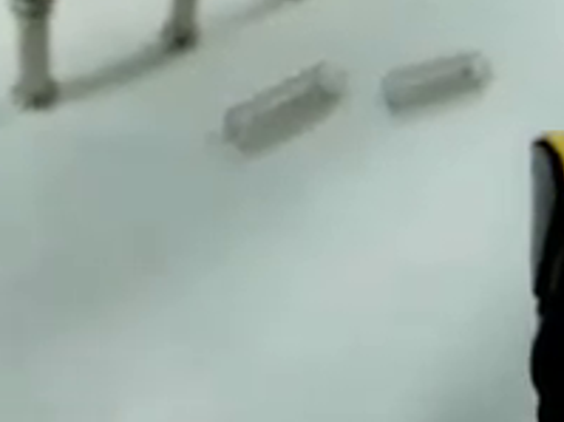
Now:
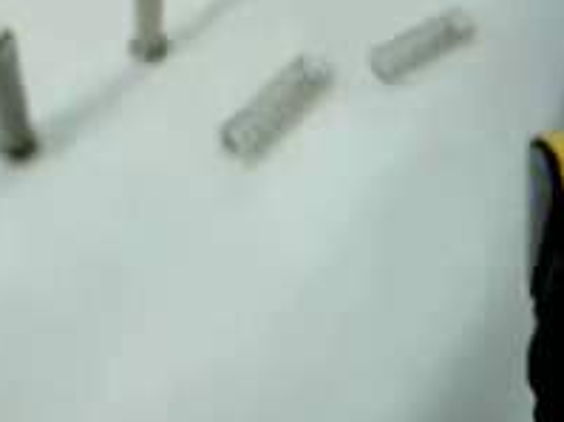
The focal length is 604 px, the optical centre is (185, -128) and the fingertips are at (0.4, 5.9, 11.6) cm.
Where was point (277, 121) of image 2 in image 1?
[284, 120]
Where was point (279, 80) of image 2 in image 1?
[295, 81]
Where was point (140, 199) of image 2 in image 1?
[140, 164]
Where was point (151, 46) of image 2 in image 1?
[181, 33]
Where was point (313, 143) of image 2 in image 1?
[313, 147]
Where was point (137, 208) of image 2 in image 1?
[135, 171]
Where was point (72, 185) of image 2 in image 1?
[84, 143]
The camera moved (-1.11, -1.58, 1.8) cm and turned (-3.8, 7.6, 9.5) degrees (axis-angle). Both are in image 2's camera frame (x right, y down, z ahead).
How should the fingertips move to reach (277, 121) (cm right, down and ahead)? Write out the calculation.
In image 1: (284, 120)
Lens distortion: large, but it has little effect on this depth
Corrected for the turn = (284, 120) rotated by (3.8, -7.6, -9.5) degrees = (237, 59)
Disparity in y = 59 - 121 = -62 px
Pixels from centre = 59 - (-128) = 187 px
Depth = (focal length · move down - pixels from centre · move ahead) / disparity = (604 · (-1.58) - 187 · 1.8) / (-62) = (-954.32 - 336.6) / (-62) = -1290.92 / (-62) = 20.8 cm
Right of the camera ≈ 3.4 cm
Down from the camera ≈ 9.2 cm
Offset = (right, down, depth) - fingertips = (3.4, 9.2, 20.8) - (0.4, 5.9, 11.6) = (3.0, 3.3, 9.2) cm
Would closing now pinch that exact spot? no
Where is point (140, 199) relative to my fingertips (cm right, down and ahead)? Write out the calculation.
In image 1: (140, 164)
Lens distortion: too large to triangulate
Depth by eye ≈ 17.5 cm
Right of the camera ≈ -1.5 cm
Down from the camera ≈ 10.6 cm
Offset = (right, down, depth) - fingertips = (-1.5, 10.6, 17.5) - (0.4, 5.9, 11.6) = (-1.9, 4.7, 5.9) cm
Would closing now pinch that exact spot? no
